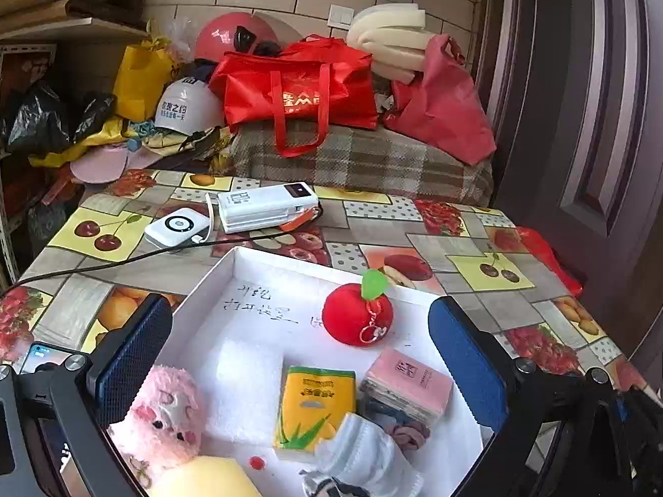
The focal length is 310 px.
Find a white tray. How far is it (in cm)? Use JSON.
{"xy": [299, 286], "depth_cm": 34.2}
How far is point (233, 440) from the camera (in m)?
0.176
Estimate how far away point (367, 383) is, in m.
0.220
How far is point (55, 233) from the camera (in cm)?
72.7
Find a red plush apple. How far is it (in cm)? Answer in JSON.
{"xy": [358, 315], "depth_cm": 27.2}
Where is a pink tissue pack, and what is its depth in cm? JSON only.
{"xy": [397, 379], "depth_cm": 21.4}
